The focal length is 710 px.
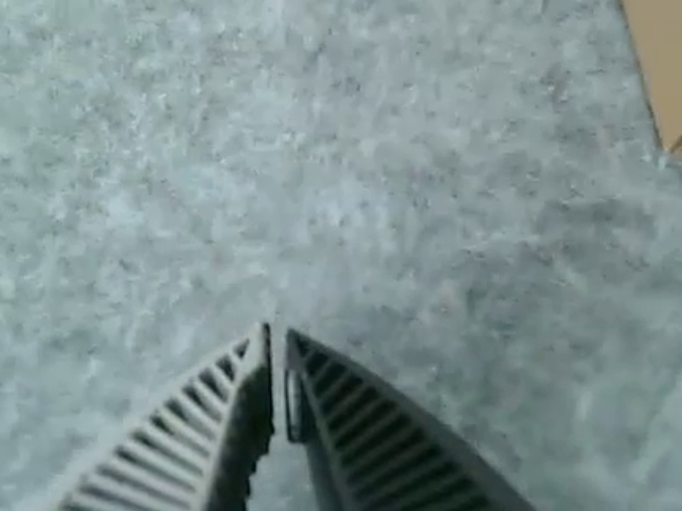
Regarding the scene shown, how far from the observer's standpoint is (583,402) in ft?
0.515

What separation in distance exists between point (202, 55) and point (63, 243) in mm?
61

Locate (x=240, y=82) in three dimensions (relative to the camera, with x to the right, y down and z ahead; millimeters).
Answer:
(-26, -45, 187)

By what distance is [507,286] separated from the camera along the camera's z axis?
6.56 inches

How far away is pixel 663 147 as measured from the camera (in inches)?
7.06

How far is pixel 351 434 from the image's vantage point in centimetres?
10.2

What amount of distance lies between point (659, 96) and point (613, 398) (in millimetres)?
79

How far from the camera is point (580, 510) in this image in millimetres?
149

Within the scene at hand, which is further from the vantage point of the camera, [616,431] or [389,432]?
[616,431]

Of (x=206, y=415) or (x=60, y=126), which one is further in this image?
(x=60, y=126)

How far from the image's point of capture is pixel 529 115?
0.183 meters

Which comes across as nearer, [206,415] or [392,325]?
[206,415]

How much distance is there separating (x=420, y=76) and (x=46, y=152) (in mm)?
98

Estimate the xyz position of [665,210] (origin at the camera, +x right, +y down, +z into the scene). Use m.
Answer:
(0.079, -0.011, 0.173)

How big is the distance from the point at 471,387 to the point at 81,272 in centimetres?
9.5

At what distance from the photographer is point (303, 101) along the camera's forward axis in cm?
18.5

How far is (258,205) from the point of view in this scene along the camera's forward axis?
0.573 feet

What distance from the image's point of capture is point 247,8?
0.195m

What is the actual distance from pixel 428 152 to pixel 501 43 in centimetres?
3.9

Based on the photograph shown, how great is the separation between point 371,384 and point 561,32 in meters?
0.127

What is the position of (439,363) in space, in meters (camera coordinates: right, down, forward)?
(0.022, 0.024, 0.161)
